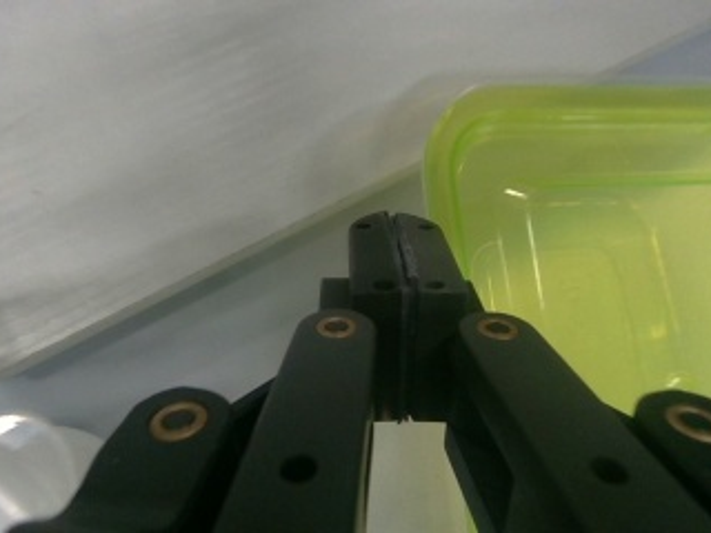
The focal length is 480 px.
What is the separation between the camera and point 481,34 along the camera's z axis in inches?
6.80

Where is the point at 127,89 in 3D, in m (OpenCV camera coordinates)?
(-0.071, -0.055, 0.150)

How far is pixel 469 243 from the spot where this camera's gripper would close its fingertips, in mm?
64

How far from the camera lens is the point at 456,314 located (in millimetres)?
86

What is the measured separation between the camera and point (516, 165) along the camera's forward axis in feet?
0.560

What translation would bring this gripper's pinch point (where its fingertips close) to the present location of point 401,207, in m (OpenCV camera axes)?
(0.010, -0.015, 0.054)

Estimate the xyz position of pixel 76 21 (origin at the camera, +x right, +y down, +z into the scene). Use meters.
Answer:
(-0.088, -0.078, 0.152)

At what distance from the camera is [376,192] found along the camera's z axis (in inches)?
6.32

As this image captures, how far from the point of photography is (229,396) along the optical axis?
0.456ft

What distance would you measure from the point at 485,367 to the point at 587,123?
0.144m

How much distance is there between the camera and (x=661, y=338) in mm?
167

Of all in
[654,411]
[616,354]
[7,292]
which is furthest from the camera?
[616,354]

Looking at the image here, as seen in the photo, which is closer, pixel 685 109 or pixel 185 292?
pixel 185 292

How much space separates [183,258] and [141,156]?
0.113ft

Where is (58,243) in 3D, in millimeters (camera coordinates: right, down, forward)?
(-85, -7, 138)

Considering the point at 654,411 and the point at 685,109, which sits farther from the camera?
the point at 685,109

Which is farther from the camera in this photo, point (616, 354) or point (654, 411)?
point (616, 354)

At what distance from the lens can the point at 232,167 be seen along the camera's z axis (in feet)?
0.494

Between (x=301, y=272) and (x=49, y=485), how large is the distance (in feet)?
0.289

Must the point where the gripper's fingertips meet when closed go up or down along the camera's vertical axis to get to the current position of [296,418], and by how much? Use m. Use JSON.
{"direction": "down", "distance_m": 0.024}

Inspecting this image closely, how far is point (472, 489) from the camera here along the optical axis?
0.245 feet

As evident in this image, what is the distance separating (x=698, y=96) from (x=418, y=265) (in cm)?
16.2

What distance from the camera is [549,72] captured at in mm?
174

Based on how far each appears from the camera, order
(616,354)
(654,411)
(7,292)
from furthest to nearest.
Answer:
(616,354)
(7,292)
(654,411)

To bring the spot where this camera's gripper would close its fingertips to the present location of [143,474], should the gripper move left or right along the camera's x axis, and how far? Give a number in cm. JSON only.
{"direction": "left", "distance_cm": 2.9}

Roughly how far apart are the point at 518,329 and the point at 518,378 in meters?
0.014
